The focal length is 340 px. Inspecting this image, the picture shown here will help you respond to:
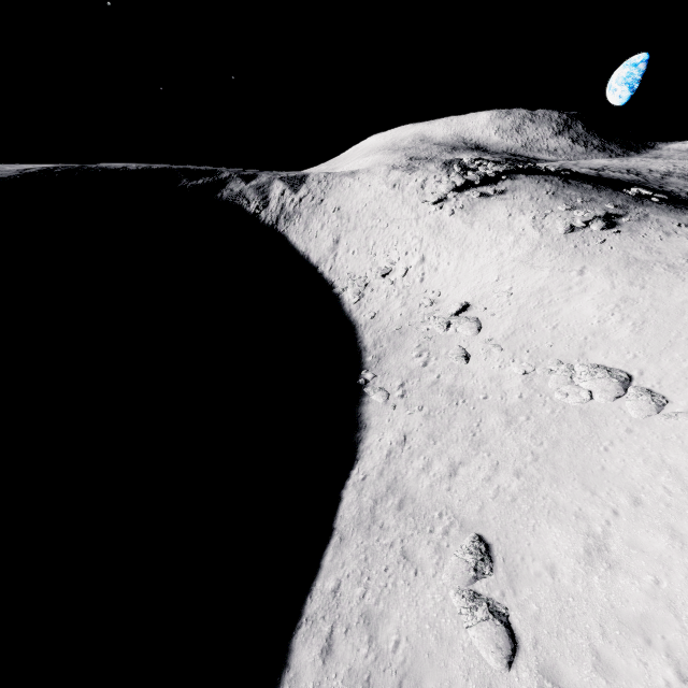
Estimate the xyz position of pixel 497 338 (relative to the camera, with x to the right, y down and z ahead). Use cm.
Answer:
(945, -36, 2122)

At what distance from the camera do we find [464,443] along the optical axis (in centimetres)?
1494

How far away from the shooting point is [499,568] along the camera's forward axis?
963 centimetres

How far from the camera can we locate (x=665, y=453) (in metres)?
11.2

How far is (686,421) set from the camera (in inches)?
471

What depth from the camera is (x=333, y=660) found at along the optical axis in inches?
329

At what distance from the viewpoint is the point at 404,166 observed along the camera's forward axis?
142 ft

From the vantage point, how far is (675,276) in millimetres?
19484

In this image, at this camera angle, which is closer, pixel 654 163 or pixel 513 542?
pixel 513 542

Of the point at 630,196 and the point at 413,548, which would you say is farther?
the point at 630,196

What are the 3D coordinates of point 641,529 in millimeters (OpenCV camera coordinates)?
(8155, 5087, 9438)

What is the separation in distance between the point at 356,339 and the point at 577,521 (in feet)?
59.4

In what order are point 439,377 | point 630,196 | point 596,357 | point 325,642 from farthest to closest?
1. point 630,196
2. point 439,377
3. point 596,357
4. point 325,642

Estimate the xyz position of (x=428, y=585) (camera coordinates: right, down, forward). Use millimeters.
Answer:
(2361, 6753, 9625)

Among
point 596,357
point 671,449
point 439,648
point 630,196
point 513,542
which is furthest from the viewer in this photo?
point 630,196

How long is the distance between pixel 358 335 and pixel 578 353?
14202 millimetres

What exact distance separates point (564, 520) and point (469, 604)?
4.02 metres

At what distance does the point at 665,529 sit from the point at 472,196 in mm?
31716

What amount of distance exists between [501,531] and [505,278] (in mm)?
19440

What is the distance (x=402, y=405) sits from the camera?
18703 millimetres

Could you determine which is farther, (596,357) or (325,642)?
(596,357)

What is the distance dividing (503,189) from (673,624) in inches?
1387

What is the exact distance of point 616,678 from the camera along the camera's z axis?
6.86 m
